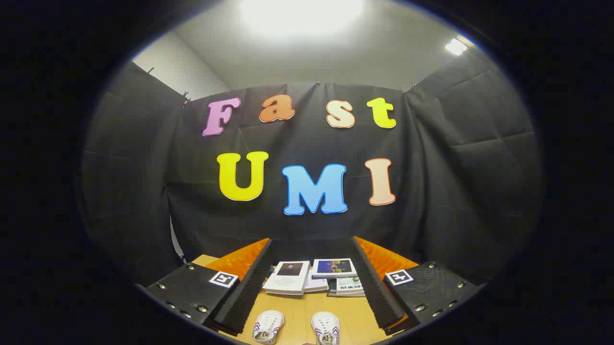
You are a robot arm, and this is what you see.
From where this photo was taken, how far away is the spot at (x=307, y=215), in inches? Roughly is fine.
approximately 33 inches
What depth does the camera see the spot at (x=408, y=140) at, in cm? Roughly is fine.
approximately 83 centimeters
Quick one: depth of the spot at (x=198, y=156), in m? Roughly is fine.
approximately 0.91 meters
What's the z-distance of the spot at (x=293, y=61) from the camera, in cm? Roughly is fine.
approximately 177 centimeters
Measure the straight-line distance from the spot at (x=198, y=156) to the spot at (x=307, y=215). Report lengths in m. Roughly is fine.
approximately 0.89 meters
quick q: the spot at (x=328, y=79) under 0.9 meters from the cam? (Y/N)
N
